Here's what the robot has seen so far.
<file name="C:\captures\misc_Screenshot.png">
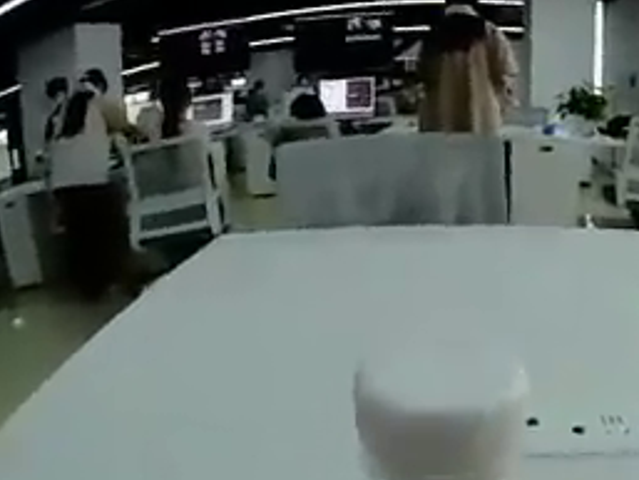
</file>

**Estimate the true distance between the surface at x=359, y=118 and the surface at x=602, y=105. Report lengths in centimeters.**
161.3 cm.

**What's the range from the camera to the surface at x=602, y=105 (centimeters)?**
311.0 cm.

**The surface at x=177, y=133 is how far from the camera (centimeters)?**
283.9 cm.

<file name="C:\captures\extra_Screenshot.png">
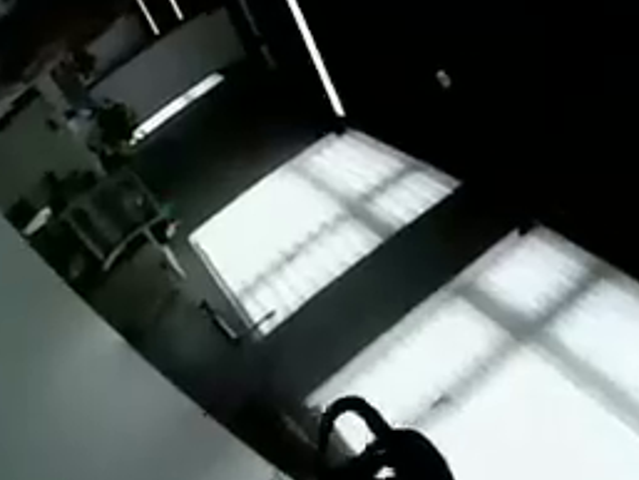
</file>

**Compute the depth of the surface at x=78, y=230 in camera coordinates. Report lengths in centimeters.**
305.0 cm.

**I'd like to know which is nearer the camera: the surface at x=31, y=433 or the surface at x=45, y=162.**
The surface at x=31, y=433.

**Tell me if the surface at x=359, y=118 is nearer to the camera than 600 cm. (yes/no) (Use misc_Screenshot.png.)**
Yes.

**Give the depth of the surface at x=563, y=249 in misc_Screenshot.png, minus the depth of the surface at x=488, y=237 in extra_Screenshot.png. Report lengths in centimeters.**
-249.7 cm.

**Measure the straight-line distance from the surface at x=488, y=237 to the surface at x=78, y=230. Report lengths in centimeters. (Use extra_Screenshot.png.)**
257.4 cm.

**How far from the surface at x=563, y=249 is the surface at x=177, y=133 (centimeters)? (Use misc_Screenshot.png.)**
249.9 cm.

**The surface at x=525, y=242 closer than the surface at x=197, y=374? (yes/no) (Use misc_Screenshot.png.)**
No.

